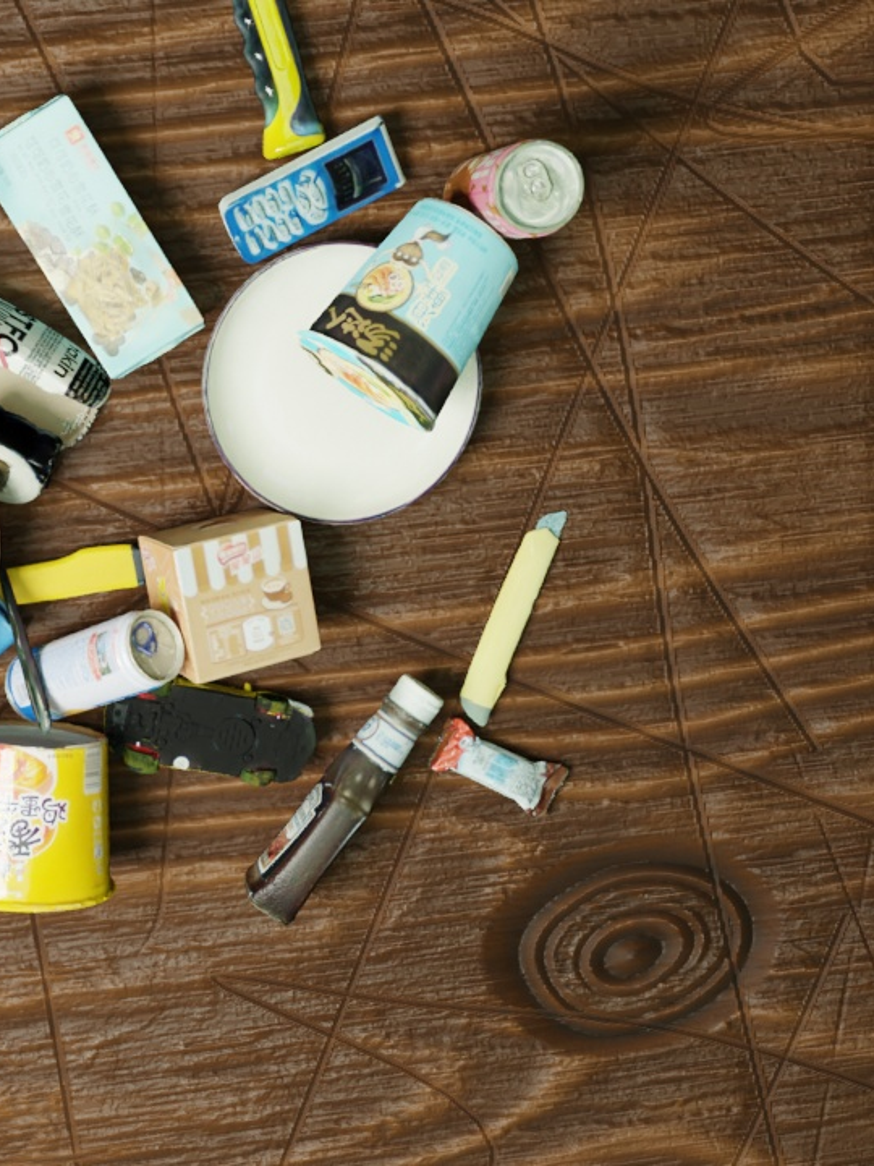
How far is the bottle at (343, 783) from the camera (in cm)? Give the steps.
Edge pixels: (424, 684), (260, 910)
True span ≈ 20.1 cm
Apparent span = √((424 - 260)² + (910 - 684)²) = 279 px
Focal length ≈ 1490 px
Distance from the camera = focal length × true span / apparent span = 1490 × 20.1 / 279 = 107.3 cm
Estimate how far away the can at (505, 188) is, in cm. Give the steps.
Edge pixels: (444, 188), (585, 188)
True span ≈ 9.0 cm
Apparent span = 585 - 444 = 141 px
Distance from the camera = focal length × true span / apparent span = 1490 × 9.0 / 141 = 95.1 cm
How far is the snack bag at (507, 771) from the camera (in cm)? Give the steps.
Edge pixels: (440, 741), (557, 793)
True span ≈ 9.5 cm
Apparent span = √((557 - 440)² + (793 - 741)²) = 128 px
Distance from the camera = focal length × true span / apparent span = 1490 × 9.5 / 128 = 110.6 cm
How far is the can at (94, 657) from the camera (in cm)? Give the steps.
Edge pixels: (9, 701), (181, 635)
True span ≈ 12.6 cm
Apparent span = √((181 - 9)² + (701 - 635)²) = 184 px
Distance from the camera = focal length × true span / apparent span = 1490 × 12.6 / 184 = 102.0 cm
